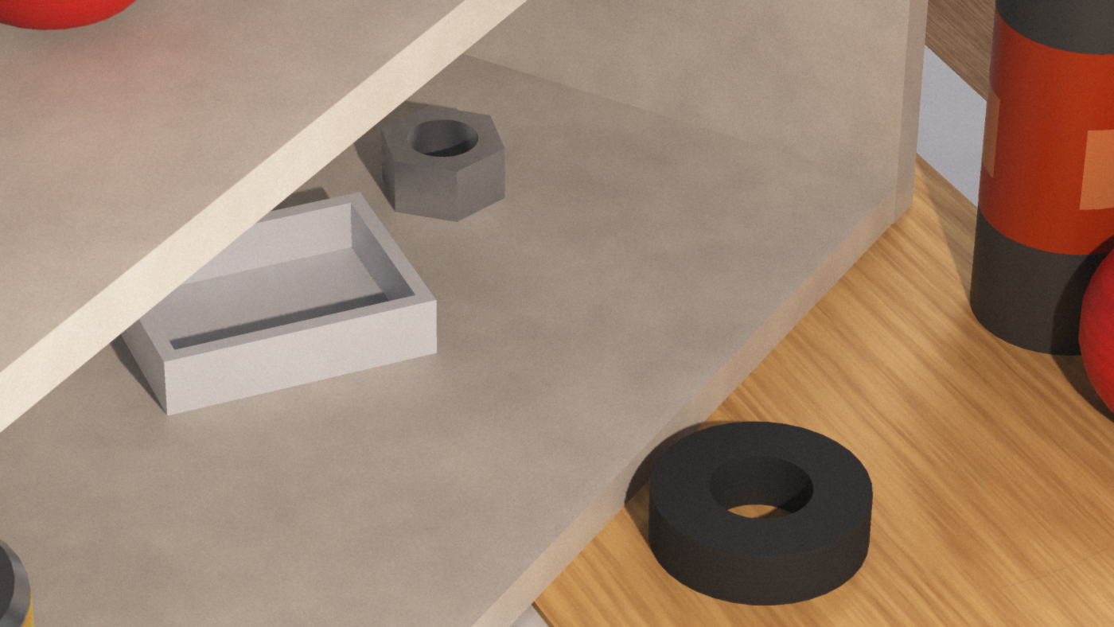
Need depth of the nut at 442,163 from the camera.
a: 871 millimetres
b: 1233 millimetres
b
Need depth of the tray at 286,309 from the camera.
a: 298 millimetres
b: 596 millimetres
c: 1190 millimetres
c
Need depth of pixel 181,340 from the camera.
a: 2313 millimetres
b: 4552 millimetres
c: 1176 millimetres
c
